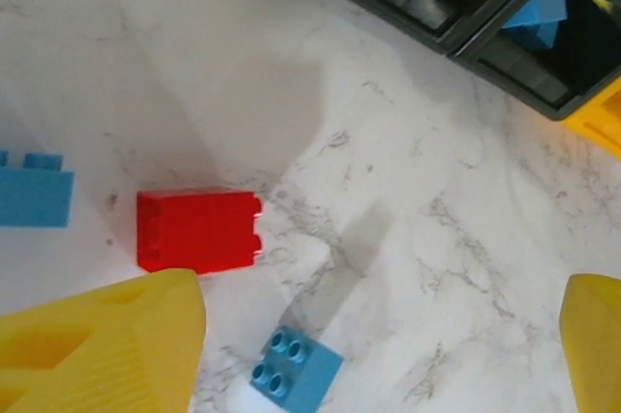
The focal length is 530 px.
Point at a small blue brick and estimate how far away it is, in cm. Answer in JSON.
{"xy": [297, 374], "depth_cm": 23.5}
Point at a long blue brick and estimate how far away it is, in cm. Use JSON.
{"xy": [7, 191], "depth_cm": 16.6}
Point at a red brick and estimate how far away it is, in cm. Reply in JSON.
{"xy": [198, 229], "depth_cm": 20.5}
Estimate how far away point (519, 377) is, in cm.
39.1
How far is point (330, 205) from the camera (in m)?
0.283
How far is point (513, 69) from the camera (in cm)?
32.8
